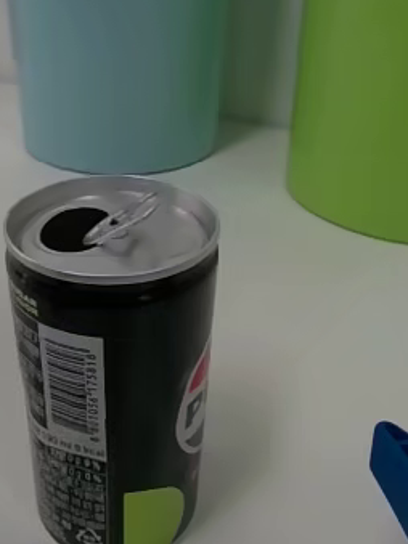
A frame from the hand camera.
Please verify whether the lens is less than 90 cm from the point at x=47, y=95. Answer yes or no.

yes

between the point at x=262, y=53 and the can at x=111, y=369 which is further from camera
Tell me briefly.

Probably the point at x=262, y=53.

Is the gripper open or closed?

It's not possible to tell from this photo.

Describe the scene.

A black can with a silver top stands on a white surface. Behind it are a light blue container and a green container, both only partly in view. Part of a blue object shows at the right edge.

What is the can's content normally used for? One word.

Drinking

